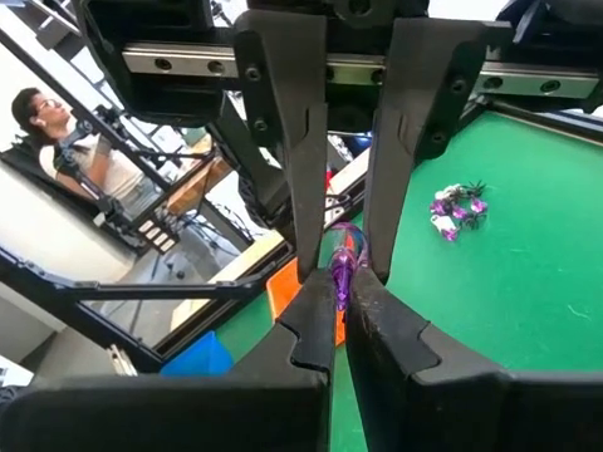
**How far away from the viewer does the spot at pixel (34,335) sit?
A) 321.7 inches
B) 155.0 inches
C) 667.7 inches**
B

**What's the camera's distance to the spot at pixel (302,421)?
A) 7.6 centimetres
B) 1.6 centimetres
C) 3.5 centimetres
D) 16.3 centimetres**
C

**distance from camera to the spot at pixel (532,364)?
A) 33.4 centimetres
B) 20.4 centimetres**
A

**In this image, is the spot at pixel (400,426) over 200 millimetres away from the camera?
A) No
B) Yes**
A

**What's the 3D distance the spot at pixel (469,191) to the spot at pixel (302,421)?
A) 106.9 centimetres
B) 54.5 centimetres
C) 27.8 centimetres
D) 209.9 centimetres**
B

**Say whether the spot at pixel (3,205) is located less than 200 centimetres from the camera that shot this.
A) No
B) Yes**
A

